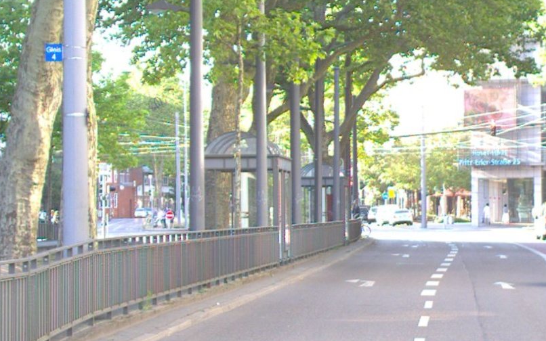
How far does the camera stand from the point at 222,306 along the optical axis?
110 feet

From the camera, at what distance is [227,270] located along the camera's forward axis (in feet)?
126

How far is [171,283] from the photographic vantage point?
3134cm

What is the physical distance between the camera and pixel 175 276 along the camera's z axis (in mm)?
31761

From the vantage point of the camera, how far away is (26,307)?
21090 millimetres

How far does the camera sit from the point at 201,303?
1303 inches

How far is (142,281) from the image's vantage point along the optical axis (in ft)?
93.5

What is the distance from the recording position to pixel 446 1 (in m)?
60.3
